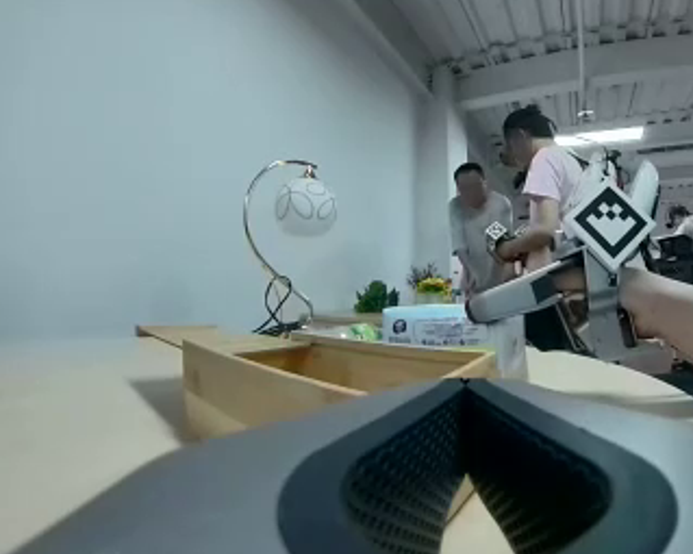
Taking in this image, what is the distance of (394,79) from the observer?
8.426ft

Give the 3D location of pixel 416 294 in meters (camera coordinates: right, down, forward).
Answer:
(0.400, 0.108, 1.918)

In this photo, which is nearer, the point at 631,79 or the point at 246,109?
the point at 246,109

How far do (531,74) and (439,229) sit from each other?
6.405 ft

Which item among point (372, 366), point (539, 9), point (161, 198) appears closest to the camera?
point (372, 366)

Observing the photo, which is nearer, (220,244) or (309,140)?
(220,244)

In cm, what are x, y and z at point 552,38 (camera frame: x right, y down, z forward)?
(189.7, -237.8, 225.3)

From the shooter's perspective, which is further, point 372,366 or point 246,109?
point 246,109

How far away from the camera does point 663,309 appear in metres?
0.203

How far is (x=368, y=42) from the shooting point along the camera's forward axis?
2220 millimetres

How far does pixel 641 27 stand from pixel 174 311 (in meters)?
4.177

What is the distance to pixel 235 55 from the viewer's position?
1366 millimetres

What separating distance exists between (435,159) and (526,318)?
9.660 ft

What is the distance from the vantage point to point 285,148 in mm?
1684

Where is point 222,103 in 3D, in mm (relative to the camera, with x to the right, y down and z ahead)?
(-582, -731, 1362)

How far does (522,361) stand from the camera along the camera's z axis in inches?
11.64

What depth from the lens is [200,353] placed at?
27.0 centimetres

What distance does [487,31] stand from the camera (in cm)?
241.6

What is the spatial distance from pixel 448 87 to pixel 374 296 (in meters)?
2.479

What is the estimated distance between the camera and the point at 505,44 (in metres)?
2.522

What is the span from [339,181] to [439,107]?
1688mm

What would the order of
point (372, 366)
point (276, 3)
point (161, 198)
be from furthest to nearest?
point (276, 3) > point (161, 198) > point (372, 366)

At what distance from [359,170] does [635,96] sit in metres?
3.554
